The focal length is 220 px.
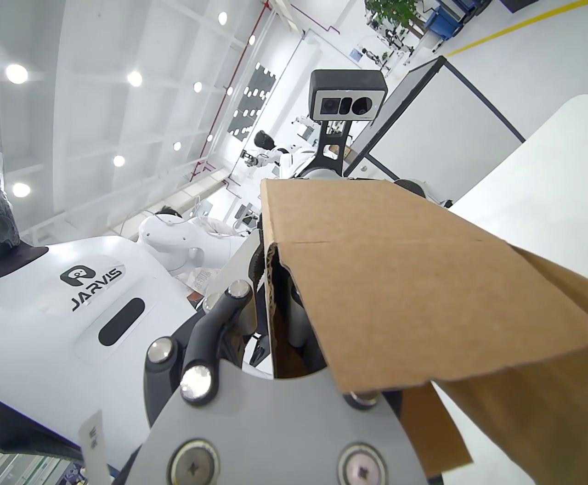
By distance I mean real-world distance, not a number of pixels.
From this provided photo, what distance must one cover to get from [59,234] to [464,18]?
26.073 ft

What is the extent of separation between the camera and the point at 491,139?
723 millimetres

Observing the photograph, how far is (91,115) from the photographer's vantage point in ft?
10.728

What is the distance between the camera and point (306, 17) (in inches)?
206.87

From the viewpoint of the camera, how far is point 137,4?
2.876m

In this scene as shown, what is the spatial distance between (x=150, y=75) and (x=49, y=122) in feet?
5.877

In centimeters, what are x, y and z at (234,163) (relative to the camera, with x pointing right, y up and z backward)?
(-152.9, 216.9, -650.9)

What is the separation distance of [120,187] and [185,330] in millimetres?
5681

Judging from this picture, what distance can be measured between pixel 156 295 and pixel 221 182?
658.1 centimetres

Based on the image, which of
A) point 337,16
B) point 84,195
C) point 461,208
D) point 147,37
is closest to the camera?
point 461,208

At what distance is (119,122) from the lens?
147.83 inches

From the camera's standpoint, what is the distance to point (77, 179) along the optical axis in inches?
143.05

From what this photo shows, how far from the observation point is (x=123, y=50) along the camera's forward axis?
3.121 metres

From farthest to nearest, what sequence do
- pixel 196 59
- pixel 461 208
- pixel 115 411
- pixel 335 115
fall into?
pixel 196 59
pixel 461 208
pixel 115 411
pixel 335 115

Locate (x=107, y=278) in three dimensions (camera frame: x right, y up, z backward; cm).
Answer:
(-23.1, -5.3, -28.2)

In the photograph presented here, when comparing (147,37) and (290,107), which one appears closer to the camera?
(147,37)

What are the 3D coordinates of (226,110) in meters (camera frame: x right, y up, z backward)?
(-1.691, 3.576, -6.156)

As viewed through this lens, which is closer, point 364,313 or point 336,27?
point 364,313

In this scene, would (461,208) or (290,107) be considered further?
(290,107)

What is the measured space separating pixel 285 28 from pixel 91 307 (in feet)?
25.034

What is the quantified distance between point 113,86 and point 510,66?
5.125m

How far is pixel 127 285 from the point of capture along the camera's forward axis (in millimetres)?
296

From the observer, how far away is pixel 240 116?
6329 mm
